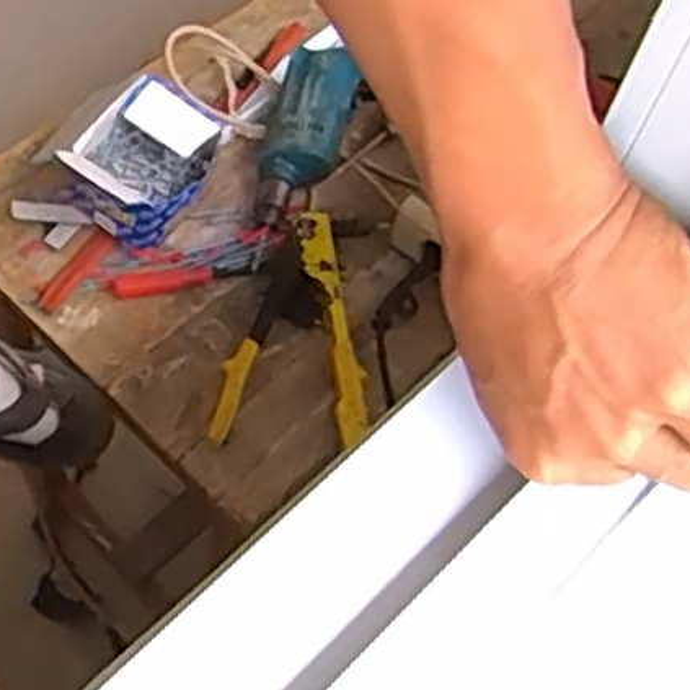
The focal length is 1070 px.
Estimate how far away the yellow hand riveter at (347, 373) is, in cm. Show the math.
Endpoints: (327, 213), (213, 443)
True size ≈ 23.4 cm
Size in pixels = √((327 - 213)² + (443 - 213)²) = 257 px
Distance from the camera = focal length × true size / size in pixels = 1070 × 23.4 / 257 = 97.4 cm
